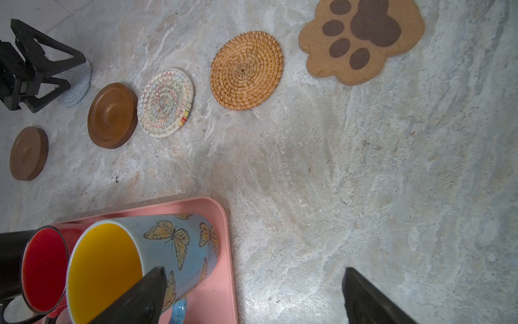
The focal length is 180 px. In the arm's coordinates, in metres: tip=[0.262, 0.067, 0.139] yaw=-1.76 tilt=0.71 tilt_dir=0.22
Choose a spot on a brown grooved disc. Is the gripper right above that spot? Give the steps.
Brown grooved disc: at (249, 61)
Where the gripper would land: (283, 239)
Error right in the image ≈ -0.035 m
Error up in the image ≈ 0.222 m
Image right, in the arm's axes = (cos(yaw), sin(yaw)) = (cos(-1.76), sin(-1.76)) = (-0.188, -0.982)
Image up, in the arm's axes = (-sin(yaw), cos(yaw)) = (0.982, -0.188)
Move = error right * image right + error up * image up = -0.035 * (-0.188, -0.982) + 0.222 * (0.982, -0.188) = (0.225, -0.007) m
New position = tip + move = (0.262, 0.067) + (0.225, -0.007) = (0.487, 0.060) m
Length of the move = sqrt(0.225^2 + (-0.007)^2) = 0.225 m
Lined up (within 0.02 m)? 0.225 >= 0.02, so no
